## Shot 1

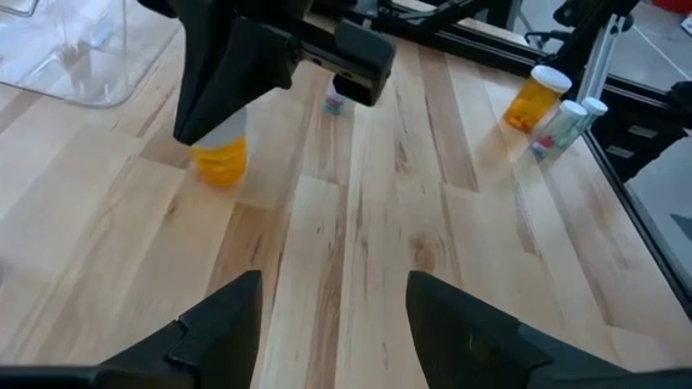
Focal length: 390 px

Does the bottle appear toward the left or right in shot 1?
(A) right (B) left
B
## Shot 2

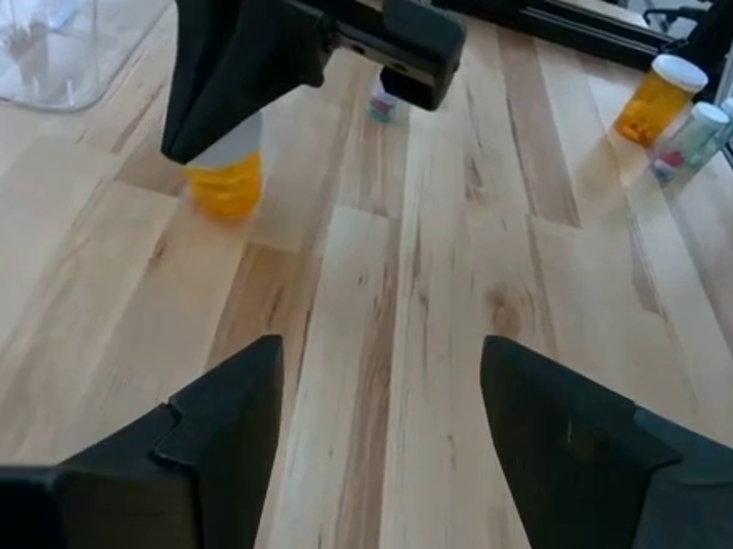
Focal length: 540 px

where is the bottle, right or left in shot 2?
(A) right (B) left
B
